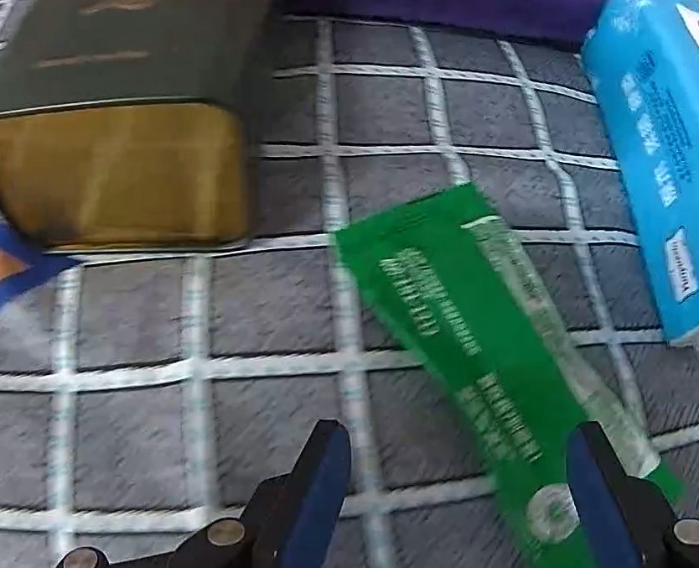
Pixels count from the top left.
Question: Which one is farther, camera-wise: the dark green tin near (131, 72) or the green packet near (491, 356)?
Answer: The green packet is farther.

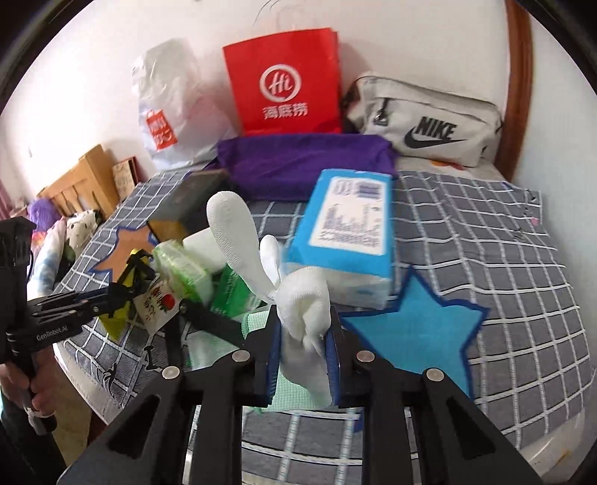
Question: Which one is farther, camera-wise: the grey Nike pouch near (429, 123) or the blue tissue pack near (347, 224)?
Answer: The grey Nike pouch is farther.

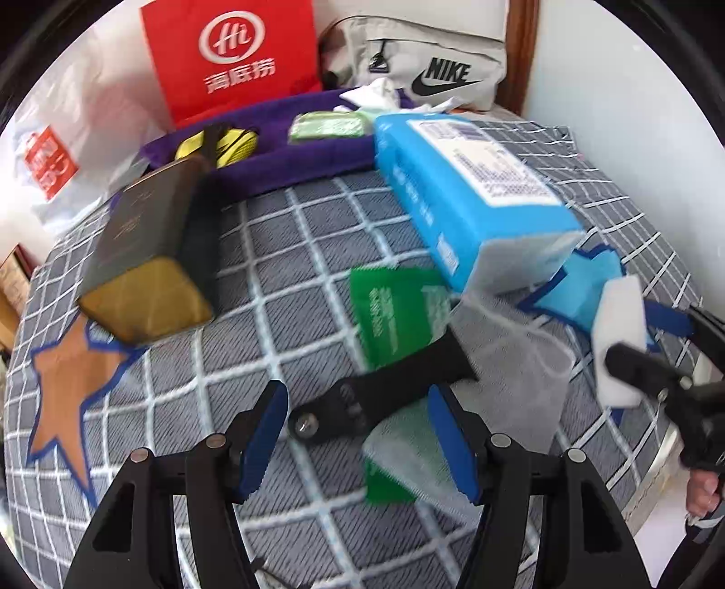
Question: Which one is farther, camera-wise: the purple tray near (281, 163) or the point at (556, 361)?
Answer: The purple tray near (281, 163) is farther.

